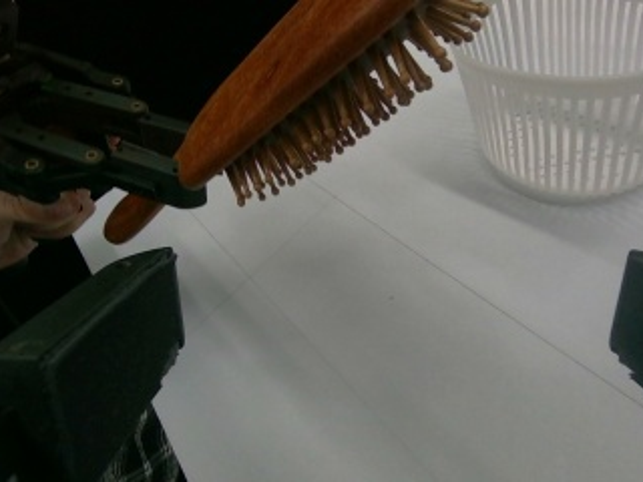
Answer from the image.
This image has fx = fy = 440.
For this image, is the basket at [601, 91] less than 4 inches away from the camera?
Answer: no
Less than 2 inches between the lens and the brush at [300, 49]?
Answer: no
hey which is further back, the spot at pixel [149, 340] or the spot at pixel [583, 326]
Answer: spot at pixel [583, 326]
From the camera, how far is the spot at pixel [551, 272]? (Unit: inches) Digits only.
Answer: 9.6
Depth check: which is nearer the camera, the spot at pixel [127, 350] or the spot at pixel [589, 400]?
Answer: spot at pixel [127, 350]
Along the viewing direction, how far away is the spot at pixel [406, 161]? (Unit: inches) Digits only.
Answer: 13.6
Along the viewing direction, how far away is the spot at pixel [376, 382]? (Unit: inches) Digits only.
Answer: 9.9
